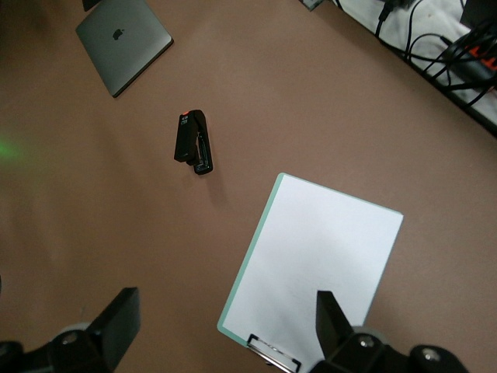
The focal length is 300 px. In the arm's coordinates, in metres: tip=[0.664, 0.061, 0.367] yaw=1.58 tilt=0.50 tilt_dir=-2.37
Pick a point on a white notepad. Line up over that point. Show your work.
White notepad: at (321, 238)
Spot straight below the gripper: (321, 270)
Error right in the picture ~ 0.005 m
Error up in the picture ~ 0.052 m
Picture right, in the arm's axes = (cos(yaw), sin(yaw)) = (cos(1.58), sin(1.58)) = (-0.009, 1.000)
Picture up, in the arm's axes = (-sin(yaw), cos(yaw)) = (-1.000, -0.009)
Move = error right * picture right + error up * picture up = 0.005 * (-0.009, 1.000) + 0.052 * (-1.000, -0.009) = (-0.052, 0.005) m
Target = tip + move = (0.664, 0.061) + (-0.052, 0.005) = (0.612, 0.066) m
Length of the move = sqrt((-0.052)**2 + 0.005**2) = 0.052 m
Lined up before moving (within 0.02 m)? 0.052 >= 0.02, so no
